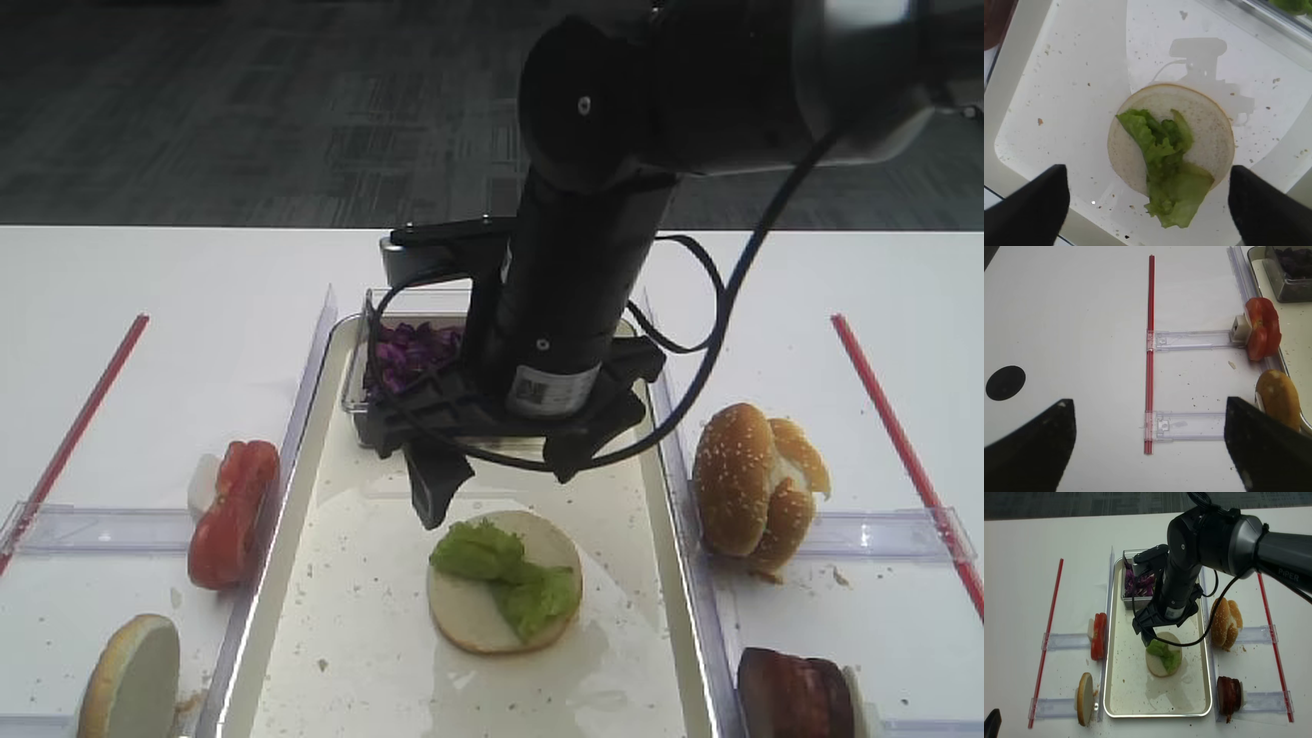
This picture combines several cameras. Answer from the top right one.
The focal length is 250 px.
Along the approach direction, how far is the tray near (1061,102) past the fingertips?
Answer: 4.2 inches.
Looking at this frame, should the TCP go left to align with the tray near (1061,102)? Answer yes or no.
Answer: Yes.
